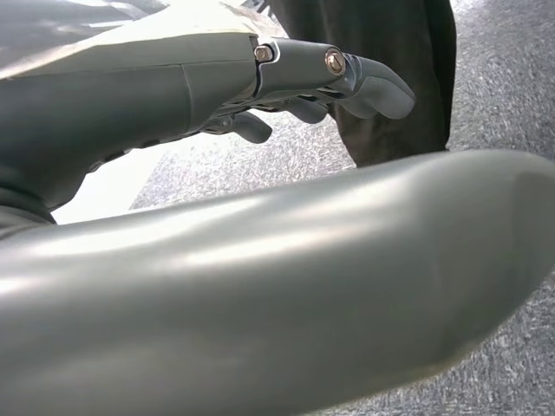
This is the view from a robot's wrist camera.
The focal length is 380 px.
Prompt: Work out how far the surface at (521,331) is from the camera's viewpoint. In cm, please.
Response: About 70.5 centimetres.

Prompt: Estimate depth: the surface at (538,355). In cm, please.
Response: About 66.8 centimetres.

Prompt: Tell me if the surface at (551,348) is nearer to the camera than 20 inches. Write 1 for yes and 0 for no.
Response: 0

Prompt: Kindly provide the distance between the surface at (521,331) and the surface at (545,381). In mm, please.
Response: About 97 millimetres.

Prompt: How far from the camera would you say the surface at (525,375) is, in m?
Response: About 0.668 metres.

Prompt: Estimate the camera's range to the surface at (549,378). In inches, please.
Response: About 25.3 inches.

